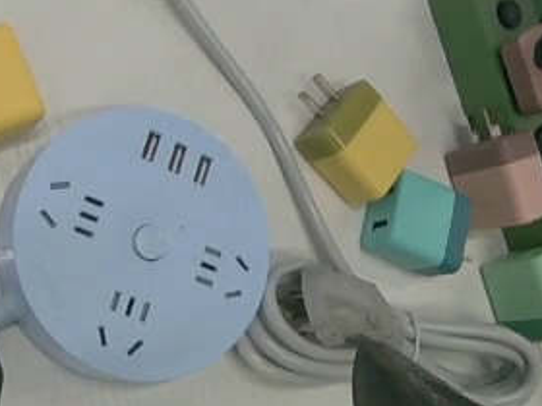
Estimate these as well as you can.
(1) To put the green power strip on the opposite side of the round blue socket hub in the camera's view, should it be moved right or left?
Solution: left
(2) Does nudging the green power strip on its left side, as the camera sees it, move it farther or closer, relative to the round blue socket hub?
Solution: farther
